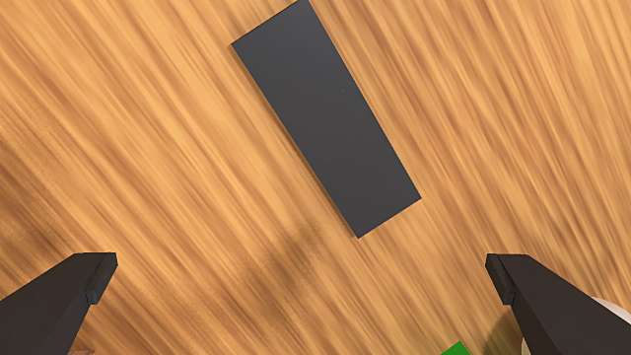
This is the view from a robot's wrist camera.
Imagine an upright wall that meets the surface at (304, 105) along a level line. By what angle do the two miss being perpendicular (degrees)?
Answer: 0
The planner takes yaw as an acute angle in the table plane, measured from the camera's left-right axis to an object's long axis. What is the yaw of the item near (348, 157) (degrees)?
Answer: 59
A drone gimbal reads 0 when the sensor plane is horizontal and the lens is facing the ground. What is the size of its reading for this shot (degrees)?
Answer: 21
